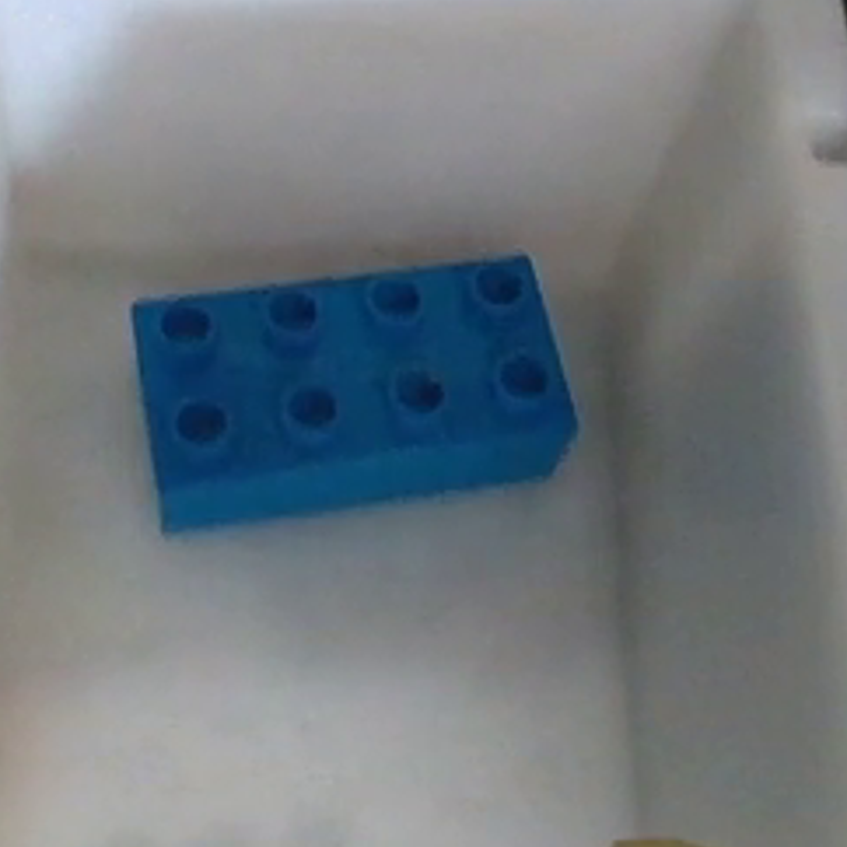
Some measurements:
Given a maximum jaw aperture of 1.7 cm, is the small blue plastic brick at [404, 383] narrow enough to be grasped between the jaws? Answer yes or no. No.
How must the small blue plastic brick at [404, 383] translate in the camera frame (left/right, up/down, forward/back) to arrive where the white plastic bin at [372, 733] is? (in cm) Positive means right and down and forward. -0.5, 5.2, 0.2
